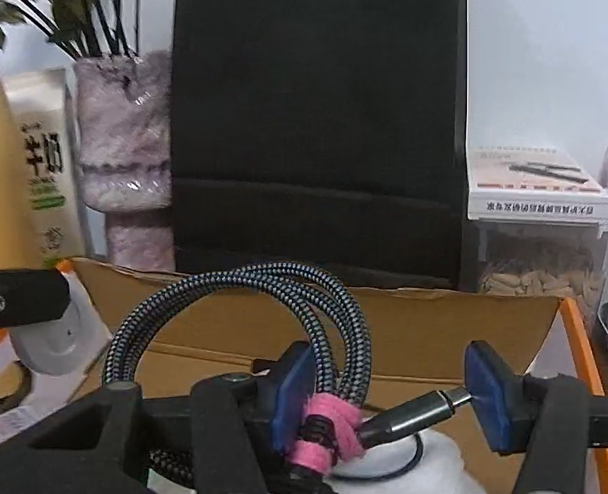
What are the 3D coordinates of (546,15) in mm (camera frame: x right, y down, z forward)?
(212, -208, 405)

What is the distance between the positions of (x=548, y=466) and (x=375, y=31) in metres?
0.353

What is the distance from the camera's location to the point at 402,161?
1.257 feet

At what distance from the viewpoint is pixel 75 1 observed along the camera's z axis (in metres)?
0.418

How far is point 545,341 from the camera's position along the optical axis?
277 mm

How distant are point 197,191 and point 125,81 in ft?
0.396

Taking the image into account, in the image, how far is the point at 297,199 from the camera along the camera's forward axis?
0.428 meters

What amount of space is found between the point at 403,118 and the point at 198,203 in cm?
19.9

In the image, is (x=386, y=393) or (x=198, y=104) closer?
(x=386, y=393)

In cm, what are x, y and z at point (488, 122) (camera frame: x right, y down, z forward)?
(16.8, -11.6, 45.7)

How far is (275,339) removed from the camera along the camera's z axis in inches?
13.11

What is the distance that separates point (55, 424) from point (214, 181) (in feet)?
1.266

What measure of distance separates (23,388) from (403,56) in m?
0.342

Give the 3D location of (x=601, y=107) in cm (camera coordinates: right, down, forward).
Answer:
(26.8, -12.8, 41.4)

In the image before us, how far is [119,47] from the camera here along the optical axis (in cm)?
43.8

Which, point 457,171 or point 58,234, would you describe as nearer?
point 457,171

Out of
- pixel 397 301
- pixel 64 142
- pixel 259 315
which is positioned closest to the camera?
pixel 397 301

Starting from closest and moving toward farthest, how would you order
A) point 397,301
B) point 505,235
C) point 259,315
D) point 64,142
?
point 397,301 → point 259,315 → point 505,235 → point 64,142

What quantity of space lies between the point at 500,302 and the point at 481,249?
0.109 m

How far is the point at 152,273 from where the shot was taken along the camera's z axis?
1.096 ft

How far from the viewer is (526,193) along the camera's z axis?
318mm

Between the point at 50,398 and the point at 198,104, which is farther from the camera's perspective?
the point at 198,104

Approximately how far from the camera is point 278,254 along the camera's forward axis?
45.2 centimetres
